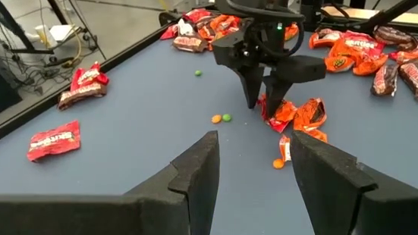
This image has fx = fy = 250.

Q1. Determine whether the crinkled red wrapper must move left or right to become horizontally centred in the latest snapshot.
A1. right

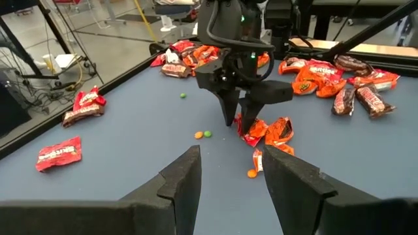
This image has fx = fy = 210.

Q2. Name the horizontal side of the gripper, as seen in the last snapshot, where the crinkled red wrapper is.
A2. left

